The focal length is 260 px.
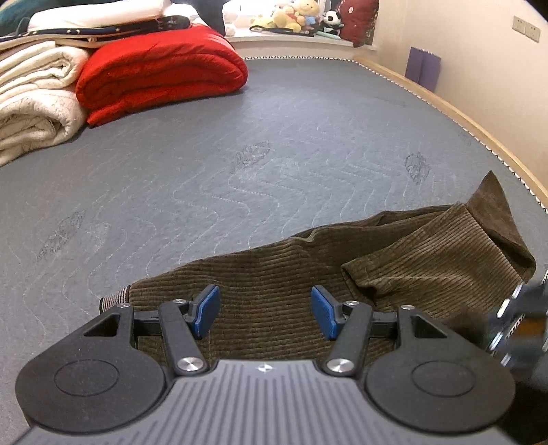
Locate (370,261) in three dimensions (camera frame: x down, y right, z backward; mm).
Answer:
(41, 143, -335)

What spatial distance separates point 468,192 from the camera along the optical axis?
51.3cm

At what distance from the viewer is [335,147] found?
59.3 centimetres

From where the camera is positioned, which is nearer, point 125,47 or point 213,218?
point 213,218

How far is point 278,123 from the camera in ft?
2.181

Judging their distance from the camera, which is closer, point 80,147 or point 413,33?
point 80,147

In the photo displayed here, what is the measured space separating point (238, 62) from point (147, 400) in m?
0.918

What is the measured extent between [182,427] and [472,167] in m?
0.899

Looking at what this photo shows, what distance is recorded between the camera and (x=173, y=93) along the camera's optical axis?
730mm

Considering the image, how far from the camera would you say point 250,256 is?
1.071ft

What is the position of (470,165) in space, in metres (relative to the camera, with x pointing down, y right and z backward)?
(-0.211, 0.647, -0.608)

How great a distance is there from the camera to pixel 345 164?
0.543 meters

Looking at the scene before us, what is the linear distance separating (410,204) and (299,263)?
30.7 cm

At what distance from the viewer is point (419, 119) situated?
2.605 ft

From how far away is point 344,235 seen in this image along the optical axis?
1.130 feet

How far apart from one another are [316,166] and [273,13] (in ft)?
4.708

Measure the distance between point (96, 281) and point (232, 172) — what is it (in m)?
0.331

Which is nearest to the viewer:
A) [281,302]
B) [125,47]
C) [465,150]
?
[281,302]

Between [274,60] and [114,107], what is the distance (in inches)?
36.60

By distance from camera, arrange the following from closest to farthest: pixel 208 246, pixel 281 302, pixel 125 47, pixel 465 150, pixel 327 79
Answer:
pixel 281 302
pixel 208 246
pixel 125 47
pixel 465 150
pixel 327 79

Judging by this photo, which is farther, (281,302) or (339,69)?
(339,69)

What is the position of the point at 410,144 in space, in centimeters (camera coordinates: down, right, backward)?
(-25.9, 42.5, -64.5)

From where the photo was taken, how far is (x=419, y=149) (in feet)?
2.061
